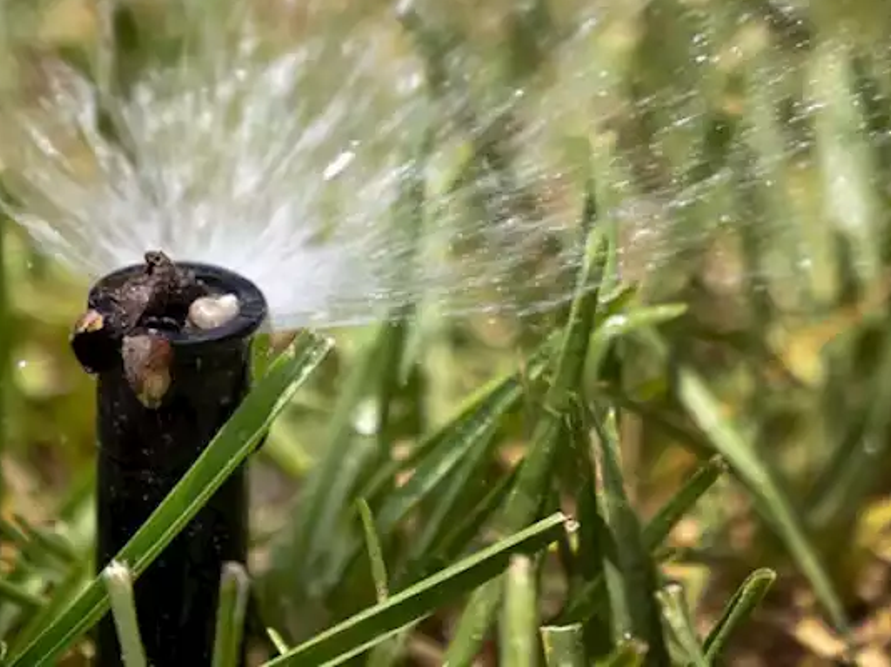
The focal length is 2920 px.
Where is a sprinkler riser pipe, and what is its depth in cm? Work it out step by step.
Location: (162, 466)
Edge pixels: (154, 666), (196, 264)
Apparent size = √((196 − 154)² + (666 − 264)²) = 404 px
Physical size ≈ 5.2 cm
Depth = focal length × physical size / apparent size = 2920 × 5.2 / 404 = 37.6 cm
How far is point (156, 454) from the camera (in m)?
0.373
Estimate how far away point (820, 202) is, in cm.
55.6
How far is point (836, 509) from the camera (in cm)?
49.4
